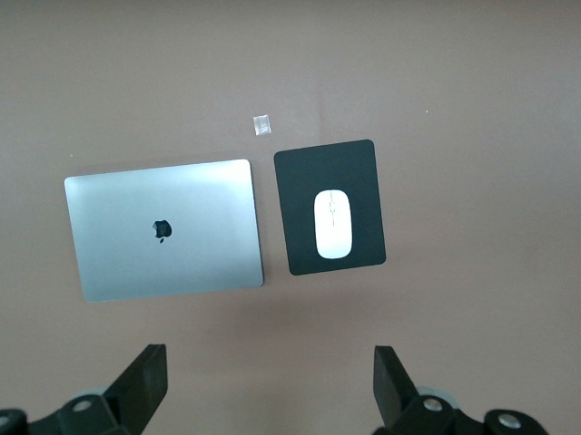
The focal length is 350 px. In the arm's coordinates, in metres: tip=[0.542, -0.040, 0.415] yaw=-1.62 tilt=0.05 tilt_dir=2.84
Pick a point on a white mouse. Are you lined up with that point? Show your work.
White mouse: pixel (333, 236)
Where the gripper would land: (290, 223)
Error right in the picture ≈ 0.070 m
Error up in the picture ≈ -0.022 m
Picture right, in the arm's axes = (cos(yaw), sin(yaw)) = (cos(-1.62), sin(-1.62)) = (-0.049, -0.999)
Picture up, in the arm's axes = (-sin(yaw), cos(yaw)) = (0.999, -0.049)
Move = error right × picture right + error up × picture up = 0.070 × (-0.049, -0.999) + (-0.022) × (0.999, -0.049) = (-0.025, -0.069) m
New position = tip + move = (0.542, -0.040) + (-0.025, -0.069) = (0.517, -0.109) m
Length of the move = √((-0.025)² + (-0.069)²) = 0.073 m
Lined up (within 0.02 m)? 0.073 ≥ 0.02, so no
